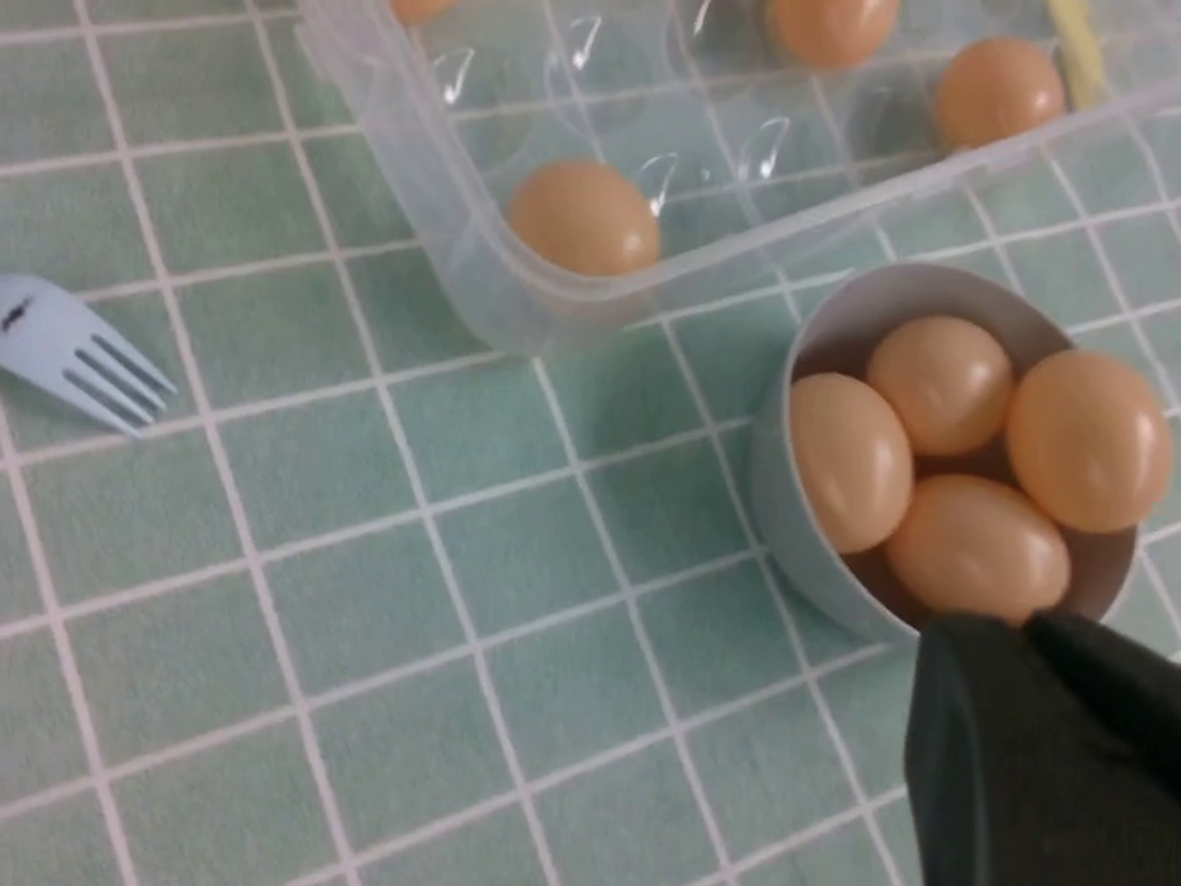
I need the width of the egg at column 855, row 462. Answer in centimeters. 3.3
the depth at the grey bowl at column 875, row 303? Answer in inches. 13.2
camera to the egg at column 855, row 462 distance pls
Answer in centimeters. 30.4
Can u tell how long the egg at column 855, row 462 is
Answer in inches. 2.0
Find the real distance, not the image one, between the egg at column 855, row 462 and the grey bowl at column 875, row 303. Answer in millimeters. 58
